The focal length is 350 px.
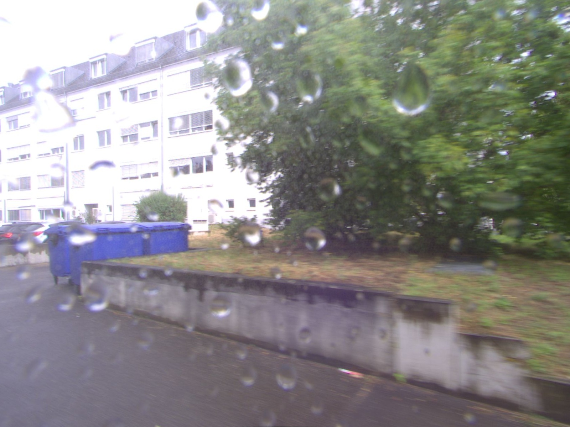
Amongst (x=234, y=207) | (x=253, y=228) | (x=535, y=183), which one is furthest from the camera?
(x=234, y=207)

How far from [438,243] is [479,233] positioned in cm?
84

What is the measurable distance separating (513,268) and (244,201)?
19271mm

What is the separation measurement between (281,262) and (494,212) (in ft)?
13.3

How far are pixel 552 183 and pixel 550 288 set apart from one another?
1.24m

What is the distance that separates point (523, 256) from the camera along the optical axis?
630cm

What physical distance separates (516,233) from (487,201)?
1006 mm

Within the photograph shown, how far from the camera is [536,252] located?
6.41m

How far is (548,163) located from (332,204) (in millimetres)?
3502

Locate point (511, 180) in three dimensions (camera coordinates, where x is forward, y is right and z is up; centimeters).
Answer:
(455, 289, 40)

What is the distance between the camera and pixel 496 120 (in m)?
4.26

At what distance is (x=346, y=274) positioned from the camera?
438cm

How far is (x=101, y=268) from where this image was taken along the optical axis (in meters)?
5.78

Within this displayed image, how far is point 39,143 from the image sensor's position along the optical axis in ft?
110

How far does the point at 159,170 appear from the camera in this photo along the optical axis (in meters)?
26.5

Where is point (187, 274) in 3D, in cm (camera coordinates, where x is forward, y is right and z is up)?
(466, -131, -80)

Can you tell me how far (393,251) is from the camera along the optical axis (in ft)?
23.8

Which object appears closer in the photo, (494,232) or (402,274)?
(402,274)

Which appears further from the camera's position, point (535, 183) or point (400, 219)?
point (400, 219)

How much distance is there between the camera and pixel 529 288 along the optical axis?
159 inches

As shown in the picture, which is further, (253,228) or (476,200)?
(253,228)

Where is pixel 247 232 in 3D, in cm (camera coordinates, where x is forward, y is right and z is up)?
(853, -92, -44)

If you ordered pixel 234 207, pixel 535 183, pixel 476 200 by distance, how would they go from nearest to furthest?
pixel 535 183 < pixel 476 200 < pixel 234 207
